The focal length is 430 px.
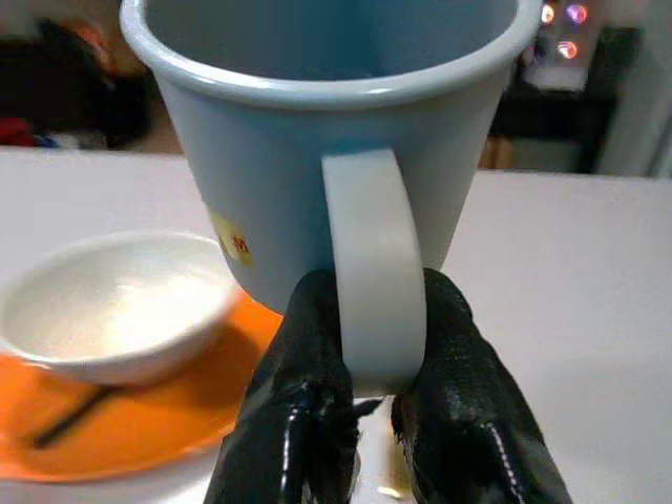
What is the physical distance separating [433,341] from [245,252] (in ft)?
0.196

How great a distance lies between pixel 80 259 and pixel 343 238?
1.076ft

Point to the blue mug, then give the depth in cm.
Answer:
(324, 156), 7.4 cm

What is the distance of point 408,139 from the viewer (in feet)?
0.246

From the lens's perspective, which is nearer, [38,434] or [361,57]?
[361,57]

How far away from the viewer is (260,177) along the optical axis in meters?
0.084

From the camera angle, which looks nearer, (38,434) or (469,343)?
(469,343)

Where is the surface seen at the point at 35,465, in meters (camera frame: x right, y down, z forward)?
(-0.174, 0.125, 0.244)

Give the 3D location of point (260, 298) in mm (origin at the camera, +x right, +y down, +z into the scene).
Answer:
(-22, 15, 123)

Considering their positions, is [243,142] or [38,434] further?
[38,434]

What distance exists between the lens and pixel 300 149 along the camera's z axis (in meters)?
0.074

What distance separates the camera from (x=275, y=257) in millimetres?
104

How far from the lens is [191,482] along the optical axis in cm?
24.4

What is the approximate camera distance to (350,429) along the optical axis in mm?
63

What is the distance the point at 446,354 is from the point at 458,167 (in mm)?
45

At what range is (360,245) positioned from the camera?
6.3 centimetres

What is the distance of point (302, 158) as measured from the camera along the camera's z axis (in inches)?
2.99
